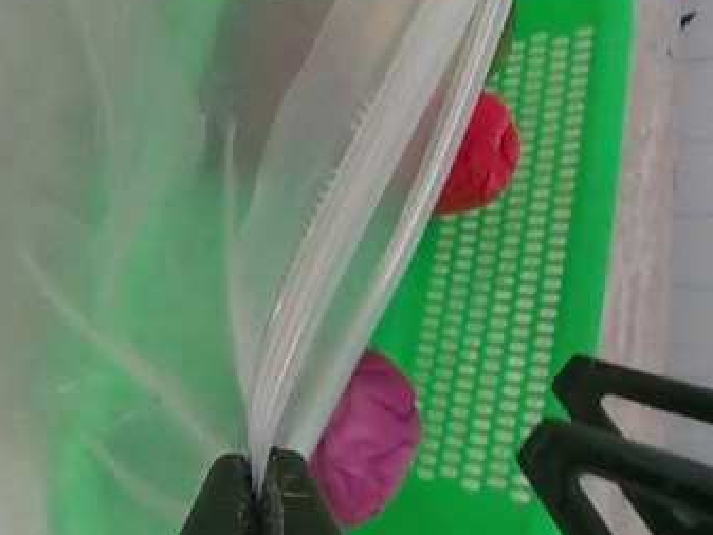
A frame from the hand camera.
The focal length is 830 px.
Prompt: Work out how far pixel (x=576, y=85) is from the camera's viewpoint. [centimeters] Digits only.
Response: 44.6

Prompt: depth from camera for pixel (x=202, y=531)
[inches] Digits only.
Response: 2.9

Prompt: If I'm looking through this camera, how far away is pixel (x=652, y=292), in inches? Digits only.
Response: 27.2

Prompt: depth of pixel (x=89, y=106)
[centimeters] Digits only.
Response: 32.2

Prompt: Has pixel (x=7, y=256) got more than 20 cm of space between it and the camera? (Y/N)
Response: Y.

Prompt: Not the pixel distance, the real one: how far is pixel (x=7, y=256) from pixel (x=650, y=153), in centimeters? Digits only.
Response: 54.4

